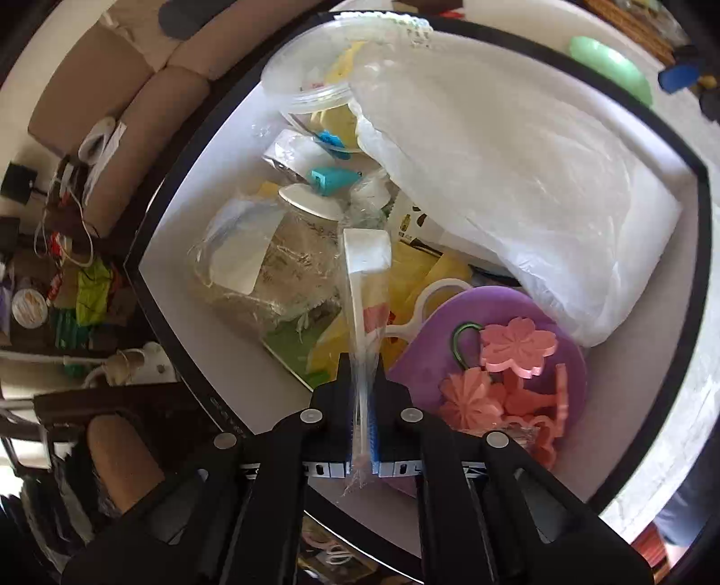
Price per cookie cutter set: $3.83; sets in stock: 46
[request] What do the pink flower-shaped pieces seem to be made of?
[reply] They seem to be made of plastic.
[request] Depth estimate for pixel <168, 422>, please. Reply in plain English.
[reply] The depth at pixel <168, 422> is 56.3 centimetres.
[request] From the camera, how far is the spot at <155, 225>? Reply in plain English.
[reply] The spot at <155, 225> appears at a camera distance of 16.3 centimetres.
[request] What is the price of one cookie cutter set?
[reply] One cookie cutter set costs $3.83.
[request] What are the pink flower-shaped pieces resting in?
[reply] A purple bowl-like container
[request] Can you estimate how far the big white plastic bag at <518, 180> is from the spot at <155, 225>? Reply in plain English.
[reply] The real-world distance between the spot at <155, 225> and the big white plastic bag at <518, 180> is approximately 22.3 centimetres.
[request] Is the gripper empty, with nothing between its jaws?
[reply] No, it's holding something
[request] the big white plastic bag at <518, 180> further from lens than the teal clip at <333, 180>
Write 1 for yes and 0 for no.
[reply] 0
